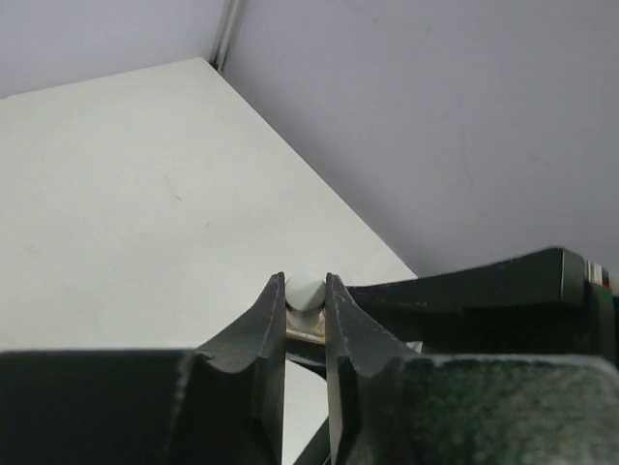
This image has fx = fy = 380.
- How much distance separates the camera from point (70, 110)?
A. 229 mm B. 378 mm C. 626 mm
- C. 626 mm
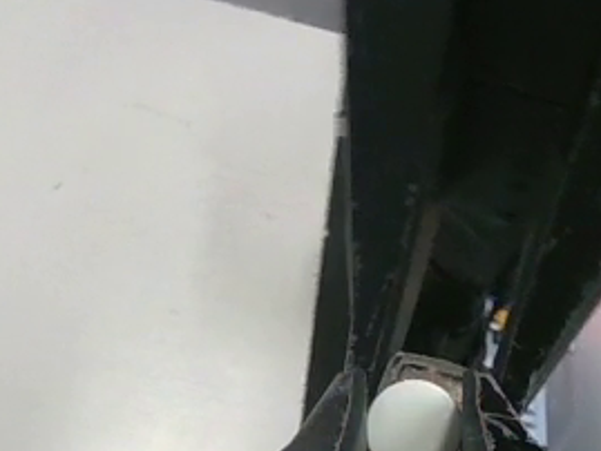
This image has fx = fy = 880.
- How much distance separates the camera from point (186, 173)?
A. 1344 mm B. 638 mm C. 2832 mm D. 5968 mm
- B. 638 mm
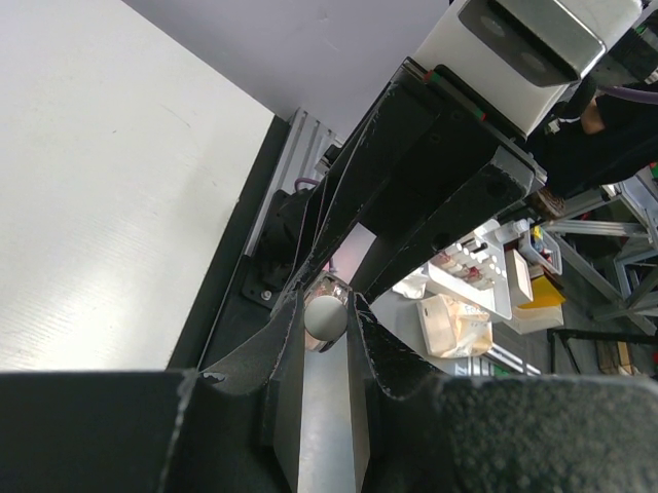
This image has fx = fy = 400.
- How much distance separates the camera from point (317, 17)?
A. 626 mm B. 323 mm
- A. 626 mm
